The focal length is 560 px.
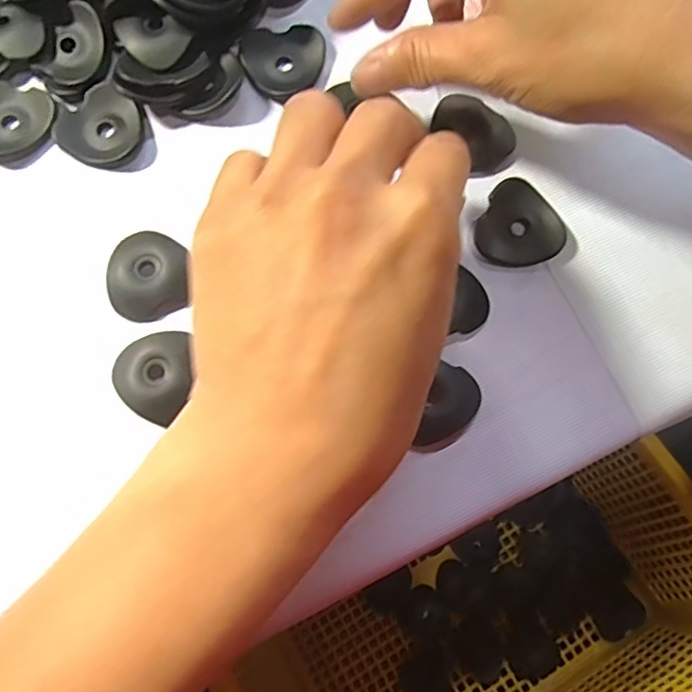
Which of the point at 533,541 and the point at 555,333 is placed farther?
the point at 533,541

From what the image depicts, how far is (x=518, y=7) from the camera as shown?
0.540 ft

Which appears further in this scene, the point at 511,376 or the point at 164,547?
the point at 511,376

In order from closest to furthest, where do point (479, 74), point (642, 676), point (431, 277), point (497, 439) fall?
point (431, 277), point (479, 74), point (497, 439), point (642, 676)

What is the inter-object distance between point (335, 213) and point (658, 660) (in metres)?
0.389

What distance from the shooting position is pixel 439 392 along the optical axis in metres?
0.213

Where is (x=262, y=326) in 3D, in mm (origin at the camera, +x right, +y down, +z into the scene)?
(-19, -5, 130)

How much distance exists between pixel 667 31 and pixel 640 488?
30.9 cm

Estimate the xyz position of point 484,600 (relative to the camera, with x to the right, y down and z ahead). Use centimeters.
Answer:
(10.1, 18.5, 40.8)

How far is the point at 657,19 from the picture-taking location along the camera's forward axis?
0.494 ft

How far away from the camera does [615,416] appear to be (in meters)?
0.216

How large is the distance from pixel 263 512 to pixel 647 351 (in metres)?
0.168

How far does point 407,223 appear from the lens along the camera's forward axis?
0.410 feet

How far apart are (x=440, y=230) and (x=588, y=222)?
5.11 inches

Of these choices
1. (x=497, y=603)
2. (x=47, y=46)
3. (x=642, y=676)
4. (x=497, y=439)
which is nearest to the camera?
(x=497, y=439)

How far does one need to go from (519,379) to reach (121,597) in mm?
155

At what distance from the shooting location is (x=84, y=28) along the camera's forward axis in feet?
0.773

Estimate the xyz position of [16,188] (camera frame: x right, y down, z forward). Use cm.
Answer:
(-19.7, -9.4, 33.5)

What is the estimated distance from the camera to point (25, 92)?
236 mm

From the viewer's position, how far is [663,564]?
385 millimetres

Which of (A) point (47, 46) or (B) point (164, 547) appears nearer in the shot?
(B) point (164, 547)

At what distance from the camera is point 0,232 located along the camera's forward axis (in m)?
0.324

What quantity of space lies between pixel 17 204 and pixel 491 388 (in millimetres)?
294
